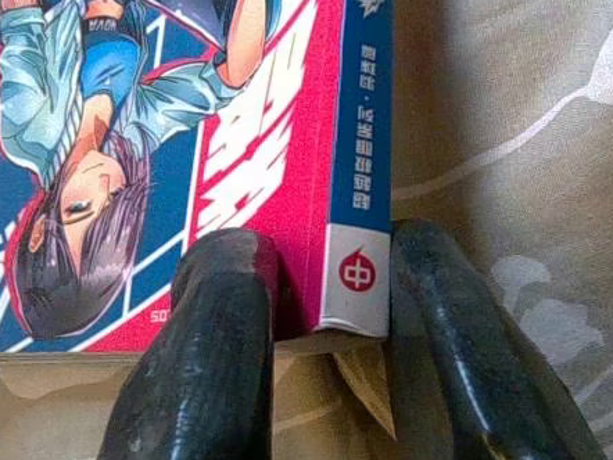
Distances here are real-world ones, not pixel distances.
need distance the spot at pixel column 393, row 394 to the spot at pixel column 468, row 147 4.7 cm
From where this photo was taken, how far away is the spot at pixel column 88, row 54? 17.0 cm
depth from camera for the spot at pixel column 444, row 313 7.6 cm
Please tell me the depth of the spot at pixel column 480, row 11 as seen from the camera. 10.9 cm
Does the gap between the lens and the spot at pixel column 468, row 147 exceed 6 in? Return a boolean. false
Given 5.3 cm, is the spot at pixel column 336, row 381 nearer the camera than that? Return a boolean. false
